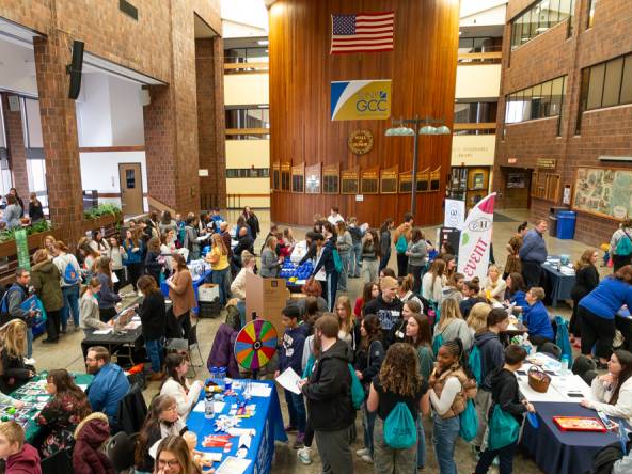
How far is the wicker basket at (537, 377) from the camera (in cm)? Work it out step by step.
Edges: (539, 367), (539, 392)
Actual span: about 27.1 cm
Span in pixels = 392 - 367 = 25 px
Focal length: about 550 px
Depth = focal length * actual span / span in pixels = 550 * 27.1 / 25 = 596.2 cm
